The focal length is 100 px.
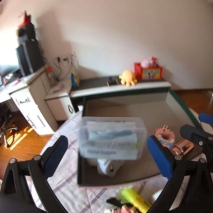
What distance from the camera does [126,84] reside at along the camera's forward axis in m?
1.075

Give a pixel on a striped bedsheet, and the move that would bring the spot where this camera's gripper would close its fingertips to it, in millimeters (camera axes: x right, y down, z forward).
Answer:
[63, 188], offset (-88, 130, 11)

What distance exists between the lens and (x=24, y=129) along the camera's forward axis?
3.898ft

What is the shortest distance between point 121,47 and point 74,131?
116.5cm

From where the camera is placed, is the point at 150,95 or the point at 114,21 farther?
the point at 114,21

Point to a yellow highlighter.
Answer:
(135,199)

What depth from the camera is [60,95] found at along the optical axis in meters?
0.955

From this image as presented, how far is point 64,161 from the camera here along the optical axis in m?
0.191

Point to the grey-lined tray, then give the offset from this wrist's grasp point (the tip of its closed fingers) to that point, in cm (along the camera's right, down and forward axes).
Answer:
(125, 108), offset (5.9, -3.2, 18.1)

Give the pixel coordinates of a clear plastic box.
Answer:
(111, 137)

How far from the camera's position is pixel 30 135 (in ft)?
3.606

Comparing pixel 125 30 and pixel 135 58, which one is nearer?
pixel 125 30

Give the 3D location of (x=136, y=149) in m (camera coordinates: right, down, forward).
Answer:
(0.030, 0.043, 0.091)

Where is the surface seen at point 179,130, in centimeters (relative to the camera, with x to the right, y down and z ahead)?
(20.3, 6.5, 22.2)

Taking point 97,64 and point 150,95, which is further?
point 97,64

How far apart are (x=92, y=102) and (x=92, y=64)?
102.4 cm

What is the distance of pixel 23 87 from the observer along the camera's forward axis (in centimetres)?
67.0

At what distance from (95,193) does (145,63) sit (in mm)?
1265

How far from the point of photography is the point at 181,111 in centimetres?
23.6

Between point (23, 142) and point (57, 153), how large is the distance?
152.4 centimetres

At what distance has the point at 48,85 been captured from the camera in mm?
1056
